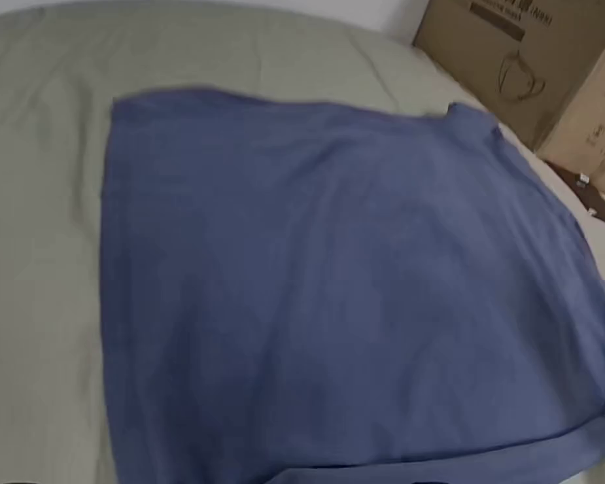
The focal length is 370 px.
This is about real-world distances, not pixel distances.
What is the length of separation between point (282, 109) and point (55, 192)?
0.277m

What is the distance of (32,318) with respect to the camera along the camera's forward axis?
0.181 meters

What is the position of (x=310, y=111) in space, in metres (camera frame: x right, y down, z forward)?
(0.014, -0.163, 0.456)

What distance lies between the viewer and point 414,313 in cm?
27.0

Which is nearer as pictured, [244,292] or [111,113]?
[244,292]

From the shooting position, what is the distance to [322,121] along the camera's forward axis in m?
0.445

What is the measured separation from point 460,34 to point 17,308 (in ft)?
3.801

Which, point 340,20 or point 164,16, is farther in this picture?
point 340,20

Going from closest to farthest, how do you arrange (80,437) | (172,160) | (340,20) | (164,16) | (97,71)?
(80,437) → (172,160) → (97,71) → (164,16) → (340,20)

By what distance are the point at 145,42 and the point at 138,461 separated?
60.6 centimetres

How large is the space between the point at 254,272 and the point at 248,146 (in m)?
0.159

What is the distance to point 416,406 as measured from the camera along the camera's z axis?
218mm

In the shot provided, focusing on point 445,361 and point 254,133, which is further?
point 254,133

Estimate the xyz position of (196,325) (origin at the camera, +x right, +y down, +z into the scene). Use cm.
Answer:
(-6.2, 4.9, 20.9)

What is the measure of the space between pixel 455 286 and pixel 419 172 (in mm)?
169

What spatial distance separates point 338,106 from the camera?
0.494m

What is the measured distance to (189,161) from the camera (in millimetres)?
317

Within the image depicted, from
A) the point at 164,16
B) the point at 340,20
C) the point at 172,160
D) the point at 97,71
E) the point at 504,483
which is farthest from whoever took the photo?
the point at 340,20

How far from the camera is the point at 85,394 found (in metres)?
0.162

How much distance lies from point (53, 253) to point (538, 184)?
677 mm

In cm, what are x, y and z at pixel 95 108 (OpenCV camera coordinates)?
(-21.6, -15.9, 35.5)

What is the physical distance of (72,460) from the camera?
0.449ft

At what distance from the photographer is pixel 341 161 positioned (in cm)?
38.7
